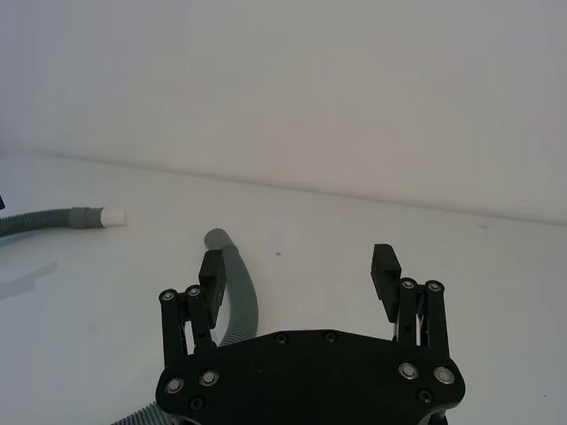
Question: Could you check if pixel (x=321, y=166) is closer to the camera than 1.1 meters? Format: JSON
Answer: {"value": true}

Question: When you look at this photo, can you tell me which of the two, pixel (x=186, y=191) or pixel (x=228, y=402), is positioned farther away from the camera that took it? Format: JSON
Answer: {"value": "pixel (x=186, y=191)"}

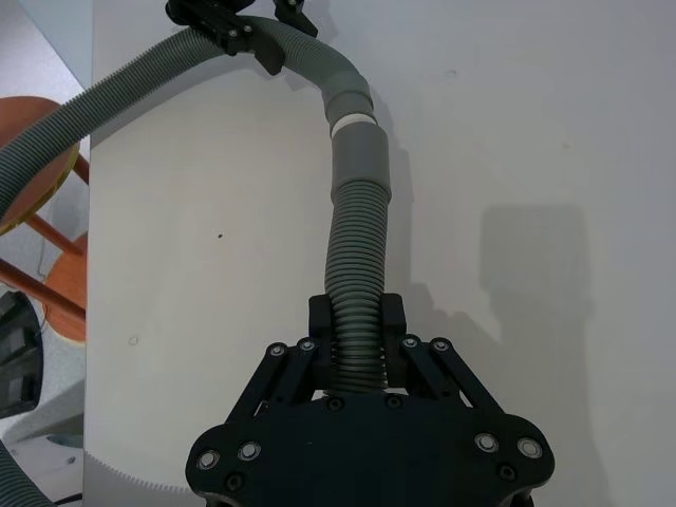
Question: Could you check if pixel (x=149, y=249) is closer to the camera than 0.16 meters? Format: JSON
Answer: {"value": false}

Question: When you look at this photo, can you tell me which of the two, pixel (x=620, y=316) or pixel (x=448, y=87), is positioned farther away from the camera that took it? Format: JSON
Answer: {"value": "pixel (x=448, y=87)"}

